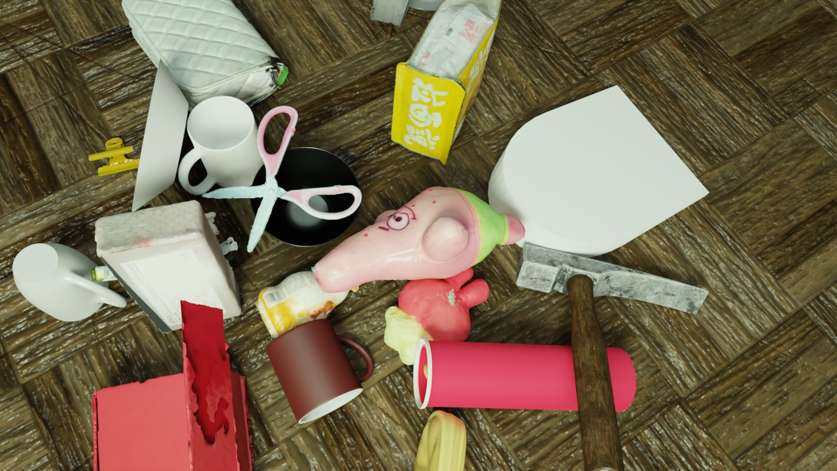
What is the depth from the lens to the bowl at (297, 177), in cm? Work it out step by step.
Opposite edges: (252, 208), (358, 209)
Real size parallel to the image plane ~ 12.5 cm
Apparent size = sqrt((358 - 252)**2 + (209 - 208)**2) = 106 px
Focal length ~ 600 px
Distance = focal length * real size / apparent size = 600 * 12.5 / 106 = 70.8 cm
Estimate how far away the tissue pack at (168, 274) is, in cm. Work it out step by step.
Opposite edges: (101, 259), (215, 232)
Real size parallel to the image plane ~ 11.9 cm
Apparent size = sqrt((215 - 101)**2 + (259 - 232)**2) = 117 px
Distance = focal length * real size / apparent size = 600 * 11.9 / 117 = 61.0 cm
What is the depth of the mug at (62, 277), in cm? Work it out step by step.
Opposite edges: (28, 245), (122, 307)
Real size parallel to the image plane ~ 11.9 cm
Apparent size = sqrt((122 - 28)**2 + (307 - 245)**2) = 113 px
Distance = focal length * real size / apparent size = 600 * 11.9 / 113 = 63.2 cm
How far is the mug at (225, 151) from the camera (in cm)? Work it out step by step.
Opposite edges: (222, 96), (222, 187)
Real size parallel to the image plane ~ 10.7 cm
Apparent size = 187 - 96 = 91 px
Distance = focal length * real size / apparent size = 600 * 10.7 / 91 = 70.5 cm
